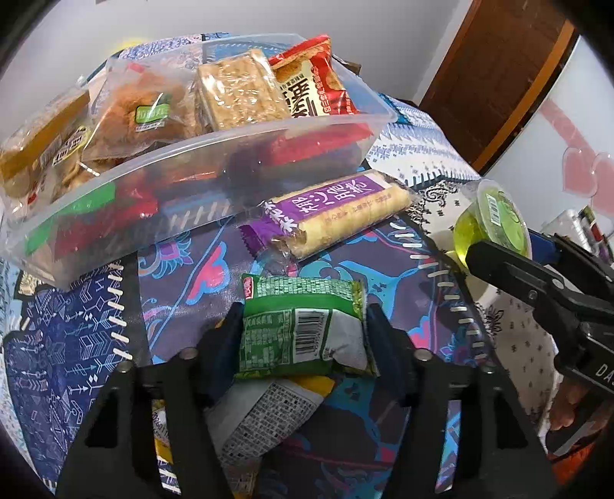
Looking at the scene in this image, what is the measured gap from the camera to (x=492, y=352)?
0.12m

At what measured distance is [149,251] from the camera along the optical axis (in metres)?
0.12

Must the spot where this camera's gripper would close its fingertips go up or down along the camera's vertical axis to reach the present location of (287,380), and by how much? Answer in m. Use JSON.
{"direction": "down", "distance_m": 0.026}

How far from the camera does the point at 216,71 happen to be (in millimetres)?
86

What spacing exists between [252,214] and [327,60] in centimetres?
12.2

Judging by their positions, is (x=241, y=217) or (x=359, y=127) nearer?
(x=359, y=127)

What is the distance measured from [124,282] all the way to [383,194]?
0.562 ft

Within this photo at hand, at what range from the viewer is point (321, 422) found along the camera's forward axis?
8.8cm

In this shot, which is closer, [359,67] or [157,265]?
[157,265]

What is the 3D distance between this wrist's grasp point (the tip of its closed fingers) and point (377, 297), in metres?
0.04

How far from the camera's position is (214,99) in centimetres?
8.8

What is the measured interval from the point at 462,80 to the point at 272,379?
211.7cm

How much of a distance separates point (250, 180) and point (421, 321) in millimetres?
129

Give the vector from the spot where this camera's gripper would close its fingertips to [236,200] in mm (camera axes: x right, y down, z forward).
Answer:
(-42, -63, 4)

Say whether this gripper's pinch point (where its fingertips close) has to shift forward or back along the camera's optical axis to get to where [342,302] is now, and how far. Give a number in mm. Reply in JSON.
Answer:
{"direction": "back", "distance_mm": 28}

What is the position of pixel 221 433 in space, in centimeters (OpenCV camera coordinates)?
(-4.0, 8.6, 7.8)

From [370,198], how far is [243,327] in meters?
0.10

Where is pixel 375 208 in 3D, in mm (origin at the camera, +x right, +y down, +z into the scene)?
(41, -24, 136)

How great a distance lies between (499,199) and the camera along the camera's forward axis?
0.315 feet

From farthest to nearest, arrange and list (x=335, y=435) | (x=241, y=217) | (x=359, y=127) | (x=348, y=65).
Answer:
(x=348, y=65)
(x=241, y=217)
(x=359, y=127)
(x=335, y=435)

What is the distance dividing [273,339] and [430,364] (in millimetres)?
64

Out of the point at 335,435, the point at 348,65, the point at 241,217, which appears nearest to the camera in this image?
the point at 335,435

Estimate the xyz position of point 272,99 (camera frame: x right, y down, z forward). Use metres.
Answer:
(-0.017, -0.073, 0.098)

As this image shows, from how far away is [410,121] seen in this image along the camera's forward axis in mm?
282

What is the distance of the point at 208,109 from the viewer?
89mm

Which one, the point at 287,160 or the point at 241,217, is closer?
the point at 287,160

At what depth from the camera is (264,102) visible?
0.10 meters
